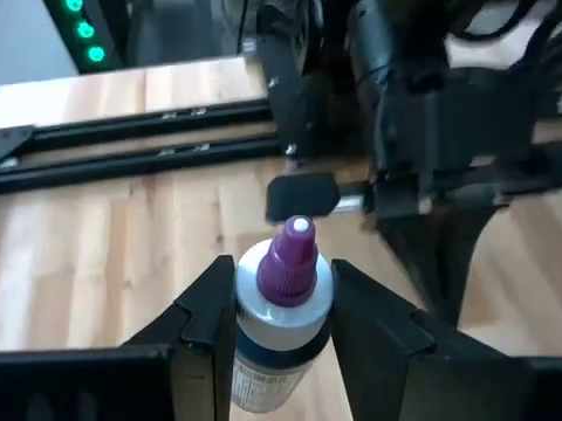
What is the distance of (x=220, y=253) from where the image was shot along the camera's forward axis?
33.9 cm

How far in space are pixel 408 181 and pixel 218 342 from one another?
18.1 cm

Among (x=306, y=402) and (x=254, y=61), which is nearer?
(x=306, y=402)

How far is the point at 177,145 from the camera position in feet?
1.276

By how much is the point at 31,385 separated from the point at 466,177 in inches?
8.63

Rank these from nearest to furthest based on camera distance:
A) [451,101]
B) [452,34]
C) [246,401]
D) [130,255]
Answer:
[246,401]
[451,101]
[452,34]
[130,255]

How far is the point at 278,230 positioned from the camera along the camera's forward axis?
1.158ft

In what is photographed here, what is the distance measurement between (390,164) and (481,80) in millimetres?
59

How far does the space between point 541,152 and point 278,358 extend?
0.193 meters

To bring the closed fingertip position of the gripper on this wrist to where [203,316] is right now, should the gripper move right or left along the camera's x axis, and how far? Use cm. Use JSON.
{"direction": "left", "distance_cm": 1.8}

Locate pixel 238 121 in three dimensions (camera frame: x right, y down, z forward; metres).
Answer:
(-0.048, -0.100, 0.422)

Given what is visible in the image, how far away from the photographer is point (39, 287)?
12.45 inches

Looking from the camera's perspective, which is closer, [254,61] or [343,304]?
[343,304]

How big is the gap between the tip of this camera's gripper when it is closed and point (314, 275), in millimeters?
20

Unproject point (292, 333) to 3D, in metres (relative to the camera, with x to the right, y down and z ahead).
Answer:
(0.003, 0.031, 0.094)

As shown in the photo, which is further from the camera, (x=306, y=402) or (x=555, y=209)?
(x=555, y=209)

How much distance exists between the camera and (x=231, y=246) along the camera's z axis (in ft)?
1.126

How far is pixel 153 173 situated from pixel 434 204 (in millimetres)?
283

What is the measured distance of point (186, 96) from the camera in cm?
46.0

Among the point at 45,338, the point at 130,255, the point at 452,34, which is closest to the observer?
the point at 452,34

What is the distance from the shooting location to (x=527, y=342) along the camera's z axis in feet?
0.976

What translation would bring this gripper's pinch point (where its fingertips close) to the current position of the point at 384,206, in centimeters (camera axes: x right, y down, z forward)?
(5.4, -2.2, 10.7)

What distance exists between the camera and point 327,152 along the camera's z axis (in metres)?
0.385

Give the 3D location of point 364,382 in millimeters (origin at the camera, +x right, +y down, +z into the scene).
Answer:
(17, 36, 79)

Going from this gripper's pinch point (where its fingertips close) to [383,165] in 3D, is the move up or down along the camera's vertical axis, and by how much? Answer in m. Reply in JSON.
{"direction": "up", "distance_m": 0.045}

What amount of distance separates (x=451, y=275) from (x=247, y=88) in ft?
1.113

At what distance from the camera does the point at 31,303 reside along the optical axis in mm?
308
